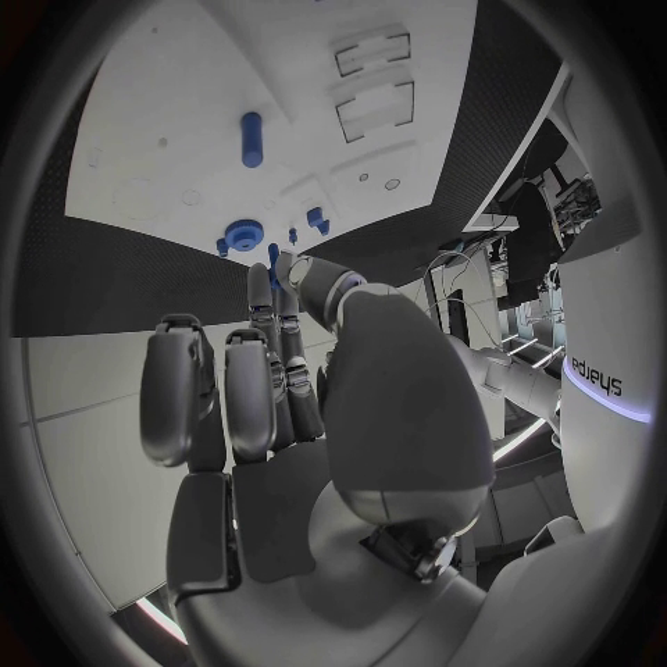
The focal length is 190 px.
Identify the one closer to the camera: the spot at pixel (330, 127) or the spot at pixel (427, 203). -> The spot at pixel (330, 127).
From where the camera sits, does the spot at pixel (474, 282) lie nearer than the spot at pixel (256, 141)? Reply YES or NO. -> NO.
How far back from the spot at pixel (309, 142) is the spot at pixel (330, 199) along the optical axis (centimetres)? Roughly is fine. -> 9 centimetres.
